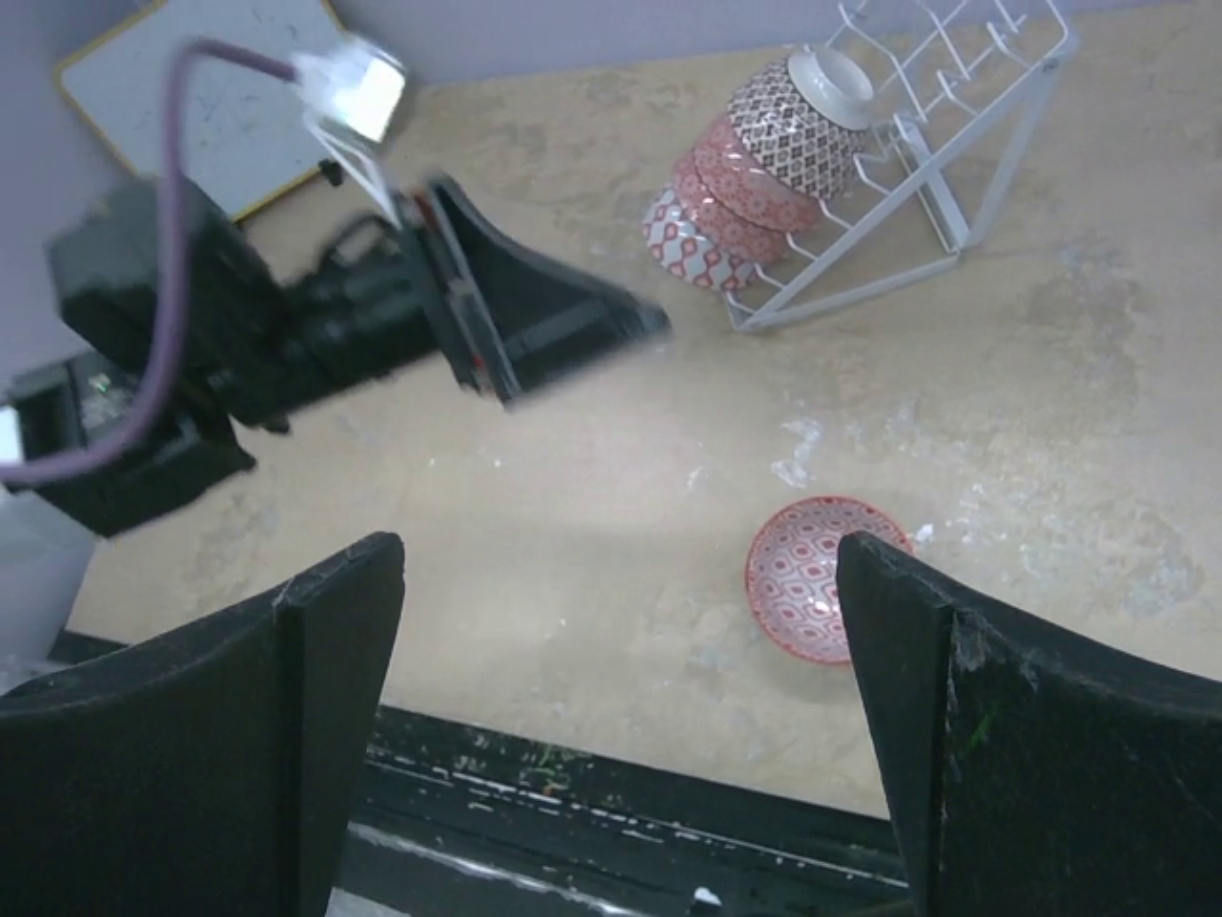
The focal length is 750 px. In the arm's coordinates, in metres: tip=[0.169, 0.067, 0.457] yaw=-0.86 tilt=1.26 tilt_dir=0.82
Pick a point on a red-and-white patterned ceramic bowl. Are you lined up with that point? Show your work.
Red-and-white patterned ceramic bowl: at (791, 562)
Spot straight below the gripper: (811, 691)
Offset right in the picture: about -0.005 m
Offset up in the picture: about 0.091 m
Picture right, in the arm's axes = (cos(yaw), sin(yaw)) = (cos(-0.86), sin(-0.86)) = (0.652, -0.758)
Picture up, in the arm's axes = (-sin(yaw), cos(yaw)) = (0.758, 0.652)
Move = offset right * picture right + offset up * picture up = -0.005 * (0.652, -0.758) + 0.091 * (0.758, 0.652) = (0.066, 0.063) m
New position = tip + move = (0.169, 0.067) + (0.066, 0.063) = (0.235, 0.130) m
Distance to move = sqrt(0.066^2 + 0.063^2) = 0.091 m
Lined up (within 0.02 m)? 0.091 >= 0.02, so no
